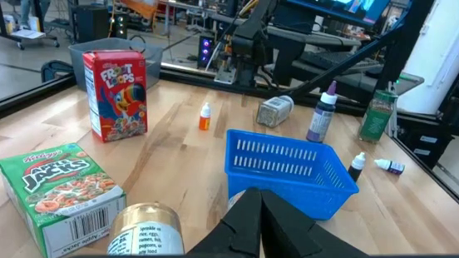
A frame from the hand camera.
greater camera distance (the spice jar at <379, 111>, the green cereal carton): spice jar
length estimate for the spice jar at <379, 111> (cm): 12.0
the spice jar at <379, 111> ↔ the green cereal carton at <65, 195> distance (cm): 60.4
